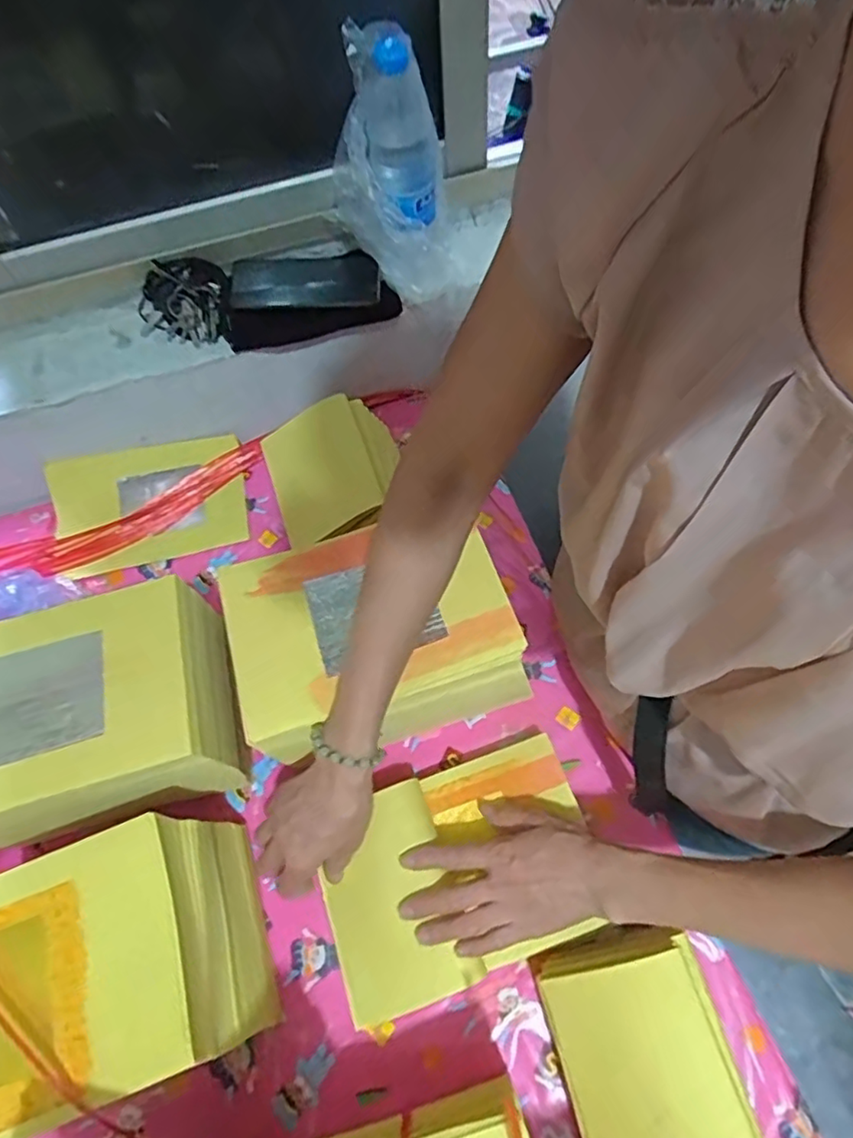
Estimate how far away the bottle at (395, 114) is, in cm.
60.7
